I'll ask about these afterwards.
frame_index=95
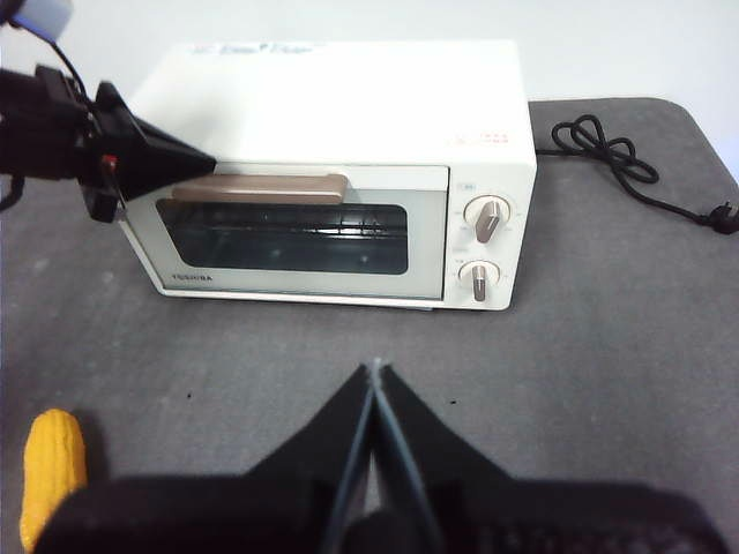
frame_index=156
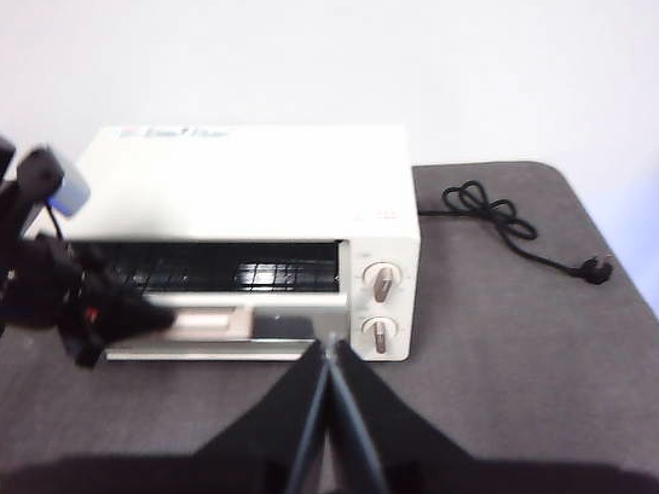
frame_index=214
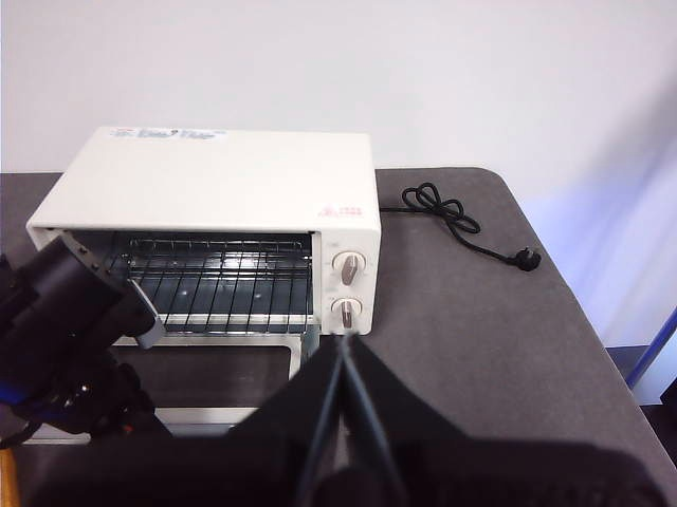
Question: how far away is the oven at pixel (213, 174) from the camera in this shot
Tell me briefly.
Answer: The depth of the oven at pixel (213, 174) is 55.7 centimeters.

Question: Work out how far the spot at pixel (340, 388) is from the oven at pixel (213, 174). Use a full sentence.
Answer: The vector from the spot at pixel (340, 388) to the oven at pixel (213, 174) has a length of 48.6 centimeters.

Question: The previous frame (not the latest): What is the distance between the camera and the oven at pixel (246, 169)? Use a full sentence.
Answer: From the lens, the oven at pixel (246, 169) is about 57.4 centimeters away.

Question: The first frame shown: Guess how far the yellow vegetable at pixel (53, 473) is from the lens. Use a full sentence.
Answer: Measured from the camera, the yellow vegetable at pixel (53, 473) is 40.9 centimeters away.

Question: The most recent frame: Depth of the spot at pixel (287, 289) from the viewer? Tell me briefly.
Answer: The depth of the spot at pixel (287, 289) is 64.8 centimeters.

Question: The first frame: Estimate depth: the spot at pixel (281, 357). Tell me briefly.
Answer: The spot at pixel (281, 357) sits 51.8 centimeters from the camera.

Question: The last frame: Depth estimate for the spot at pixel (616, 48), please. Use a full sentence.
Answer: In camera coordinates, the spot at pixel (616, 48) has a depth of 83.4 centimeters.

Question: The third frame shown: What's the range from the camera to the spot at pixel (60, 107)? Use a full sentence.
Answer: The camera is separated from the spot at pixel (60, 107) by 82.8 centimeters.

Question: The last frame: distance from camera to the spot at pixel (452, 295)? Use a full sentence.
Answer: The spot at pixel (452, 295) lies at roughly 70.7 centimeters from the camera.

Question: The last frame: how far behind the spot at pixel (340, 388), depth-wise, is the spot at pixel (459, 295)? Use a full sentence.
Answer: The depth of the spot at pixel (459, 295) exceeds that of the spot at pixel (340, 388) by 59.5 centimeters.

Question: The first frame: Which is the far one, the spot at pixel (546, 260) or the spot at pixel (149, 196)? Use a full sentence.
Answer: Measured from the camera, the farther of the spot at pixel (546, 260) and the spot at pixel (149, 196) is the spot at pixel (546, 260).

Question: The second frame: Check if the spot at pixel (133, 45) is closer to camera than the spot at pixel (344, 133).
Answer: no

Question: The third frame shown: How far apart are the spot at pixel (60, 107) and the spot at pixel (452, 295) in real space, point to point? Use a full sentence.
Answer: The actual distance between the spot at pixel (60, 107) and the spot at pixel (452, 295) is close to 73.3 centimeters.

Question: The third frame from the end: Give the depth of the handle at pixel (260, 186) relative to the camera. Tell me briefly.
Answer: The handle at pixel (260, 186) sits 40.4 centimeters from the camera.

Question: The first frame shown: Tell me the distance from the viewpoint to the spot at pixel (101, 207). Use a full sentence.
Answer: By my estimate, the spot at pixel (101, 207) is 38.5 centimeters from the camera.

